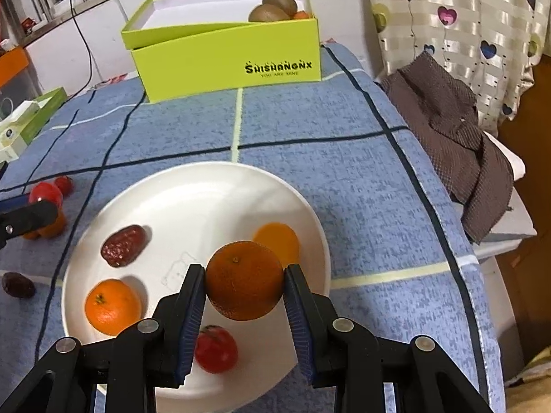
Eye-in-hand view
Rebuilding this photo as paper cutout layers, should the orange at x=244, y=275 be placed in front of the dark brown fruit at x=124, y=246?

Yes.

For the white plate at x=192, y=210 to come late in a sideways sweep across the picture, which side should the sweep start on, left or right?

Right.

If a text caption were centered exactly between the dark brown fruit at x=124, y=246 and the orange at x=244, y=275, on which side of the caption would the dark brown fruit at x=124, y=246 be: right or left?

Left.

